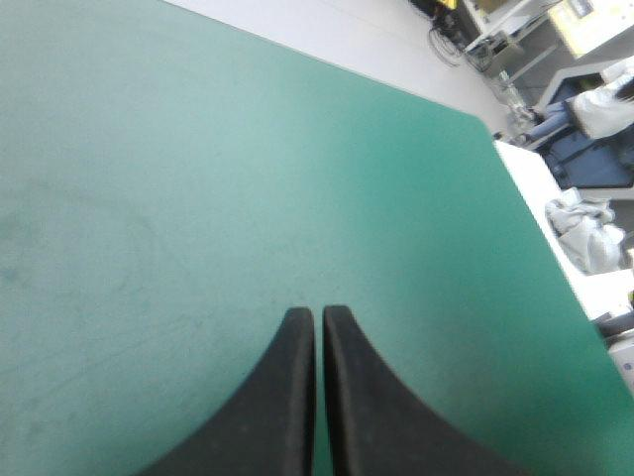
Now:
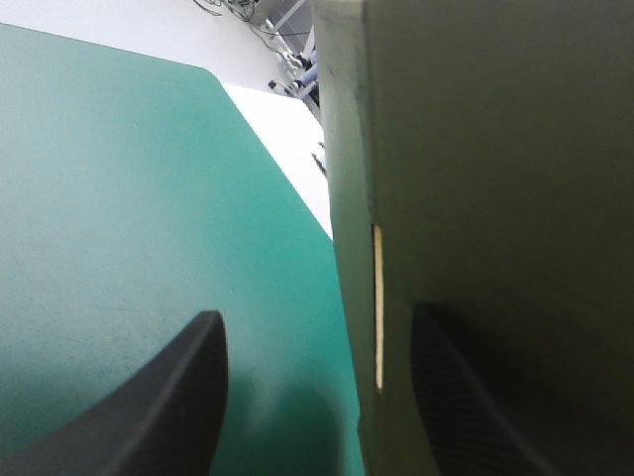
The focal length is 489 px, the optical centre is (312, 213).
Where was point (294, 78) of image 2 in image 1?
[522, 132]
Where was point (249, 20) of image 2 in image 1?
[484, 71]
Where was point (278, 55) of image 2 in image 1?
[507, 107]
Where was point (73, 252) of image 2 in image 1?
[400, 249]
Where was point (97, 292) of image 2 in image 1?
[414, 282]
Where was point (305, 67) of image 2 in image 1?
[536, 122]
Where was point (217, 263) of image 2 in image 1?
[490, 286]
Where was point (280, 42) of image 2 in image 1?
[511, 94]
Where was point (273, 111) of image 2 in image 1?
[512, 162]
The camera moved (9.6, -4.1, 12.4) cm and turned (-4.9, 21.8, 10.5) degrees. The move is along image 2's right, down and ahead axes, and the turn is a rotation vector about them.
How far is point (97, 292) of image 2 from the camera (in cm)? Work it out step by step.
Same point in image 1: (414, 282)
Lens distortion: small
Corrected for the turn = (414, 282) rotated by (4.9, -21.8, -10.5) degrees = (233, 237)
Disparity in x = 233 - 97 = 136 px
Pixels from centre = 233 - 312 = -79 px
Depth = (focal length * move right - pixels from centre * move ahead) / disparity = (489 * 9.6 - (-79) * 12.4) / 136 = (4694.4 - (-979.6)) / 136 = 5674 / 136 = 41.7 cm
